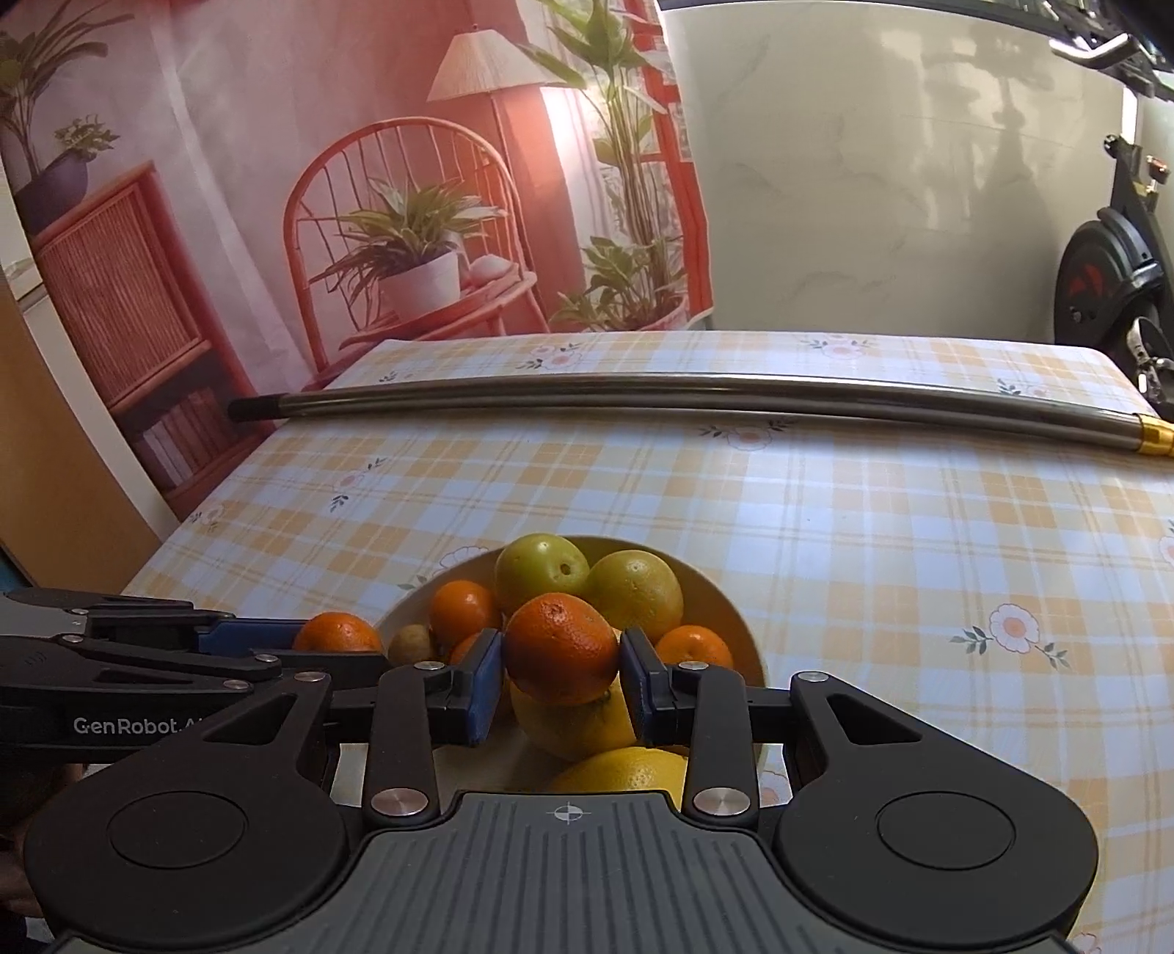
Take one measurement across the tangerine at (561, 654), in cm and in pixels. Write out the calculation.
True size ≈ 3.0 cm
Edges: (561, 593), (561, 704)
Size in pixels = 704 − 593 = 111 px
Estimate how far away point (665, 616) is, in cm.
22.6
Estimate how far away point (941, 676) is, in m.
0.20
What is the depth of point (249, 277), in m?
0.63
